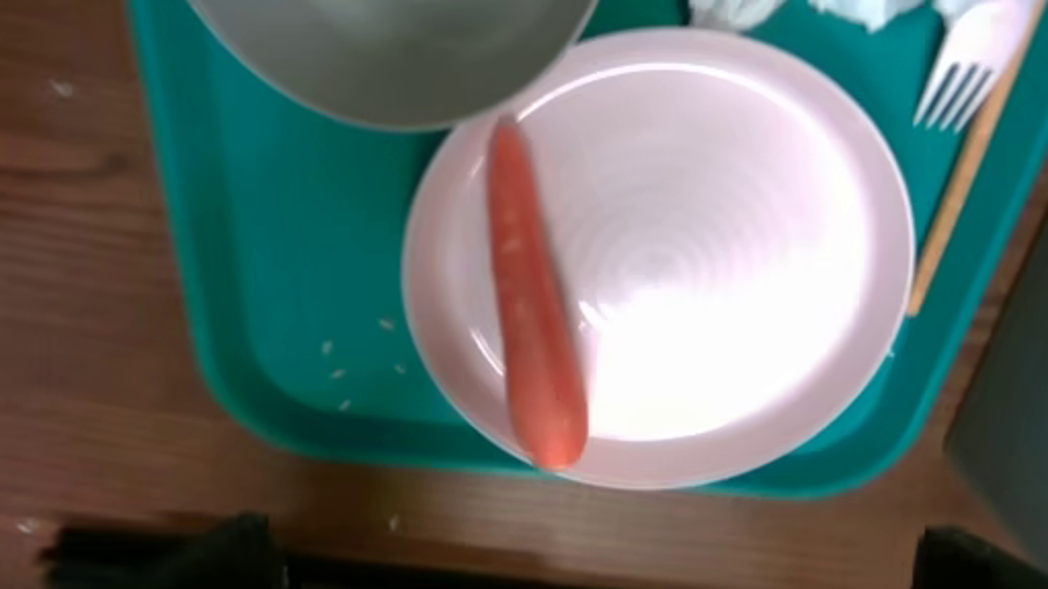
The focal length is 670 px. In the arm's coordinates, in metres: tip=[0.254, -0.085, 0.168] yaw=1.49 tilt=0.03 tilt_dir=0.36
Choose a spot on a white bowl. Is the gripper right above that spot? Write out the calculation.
White bowl: at (398, 33)
Spot straight below the gripper: (592, 191)
Gap right in the image ≈ -0.064 m
Gap up in the image ≈ 0.054 m
Image right, in the arm's axes = (cos(yaw), sin(yaw)) = (cos(1.49), sin(1.49)) = (0.081, 0.997)
Image up, in the arm's axes = (-sin(yaw), cos(yaw)) = (-0.997, 0.081)
Move = gap right × image right + gap up × image up = -0.064 × (0.081, 0.997) + 0.054 × (-0.997, 0.081) = (-0.059, -0.059) m
Target = tip + move = (0.254, -0.085) + (-0.059, -0.059) = (0.195, -0.144) m
Distance to move = √((-0.059)² + (-0.059)²) = 0.083 m
Lined up (within 0.02 m)? 0.083 ≥ 0.02, so no
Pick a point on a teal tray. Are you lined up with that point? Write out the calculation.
Teal tray: at (290, 185)
Spot straight below the gripper: (592, 191)
Gap right in the image ≈ -0.112 m
Gap up in the image ≈ 0.001 m
Image right, in the arm's axes = (cos(yaw), sin(yaw)) = (cos(1.49), sin(1.49)) = (0.081, 0.997)
Image up, in the arm's axes = (-sin(yaw), cos(yaw)) = (-0.997, 0.081)
Move = gap right × image right + gap up × image up = -0.112 × (0.081, 0.997) + 0.001 × (-0.997, 0.081) = (-0.010, -0.112) m
Target = tip + move = (0.254, -0.085) + (-0.010, -0.112) = (0.244, -0.197) m
Distance to move = √((-0.010)² + (-0.112)²) = 0.112 m
Lined up (within 0.02 m)? 0.112 ≥ 0.02, so no
